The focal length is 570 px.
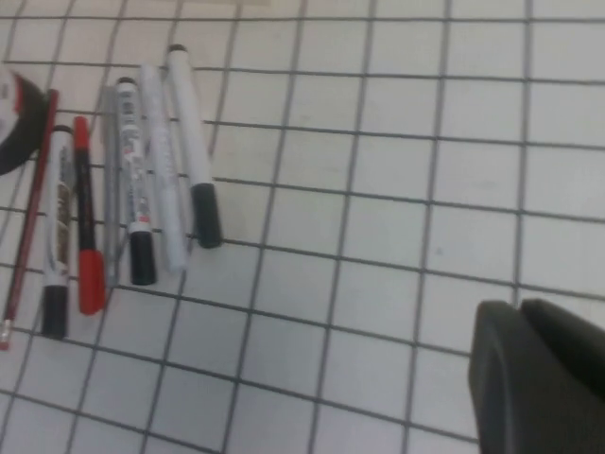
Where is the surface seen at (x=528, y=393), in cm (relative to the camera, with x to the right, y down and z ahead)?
(3.1, 2.2, 7.7)

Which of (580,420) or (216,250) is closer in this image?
(580,420)

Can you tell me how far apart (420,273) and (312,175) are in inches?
3.58

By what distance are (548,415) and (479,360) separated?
4.2cm

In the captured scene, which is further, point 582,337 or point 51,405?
point 51,405

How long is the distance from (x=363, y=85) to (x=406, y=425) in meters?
0.205

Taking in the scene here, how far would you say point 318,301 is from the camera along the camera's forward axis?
1.083ft

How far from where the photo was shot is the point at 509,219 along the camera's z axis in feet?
1.032

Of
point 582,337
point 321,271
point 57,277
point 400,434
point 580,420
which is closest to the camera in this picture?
point 580,420

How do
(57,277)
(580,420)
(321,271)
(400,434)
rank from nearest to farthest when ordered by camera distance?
(580,420), (400,434), (321,271), (57,277)

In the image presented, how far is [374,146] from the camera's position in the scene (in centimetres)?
35.0

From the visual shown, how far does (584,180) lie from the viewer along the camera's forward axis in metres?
0.310

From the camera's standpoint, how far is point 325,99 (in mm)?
369

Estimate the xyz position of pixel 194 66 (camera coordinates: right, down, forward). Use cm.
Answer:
(-7.1, -11.8, 40.5)

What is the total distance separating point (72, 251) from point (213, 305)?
0.360ft

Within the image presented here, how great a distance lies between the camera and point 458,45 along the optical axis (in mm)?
354

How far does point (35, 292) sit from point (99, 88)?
154 millimetres

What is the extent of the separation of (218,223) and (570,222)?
7.87 inches

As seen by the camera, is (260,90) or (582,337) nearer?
(582,337)

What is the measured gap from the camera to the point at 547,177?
1.037 ft

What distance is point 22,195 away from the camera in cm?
41.2

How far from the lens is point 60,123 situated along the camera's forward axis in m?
0.422

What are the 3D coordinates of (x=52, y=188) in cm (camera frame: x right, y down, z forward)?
(-16.4, -3.0, 39.0)
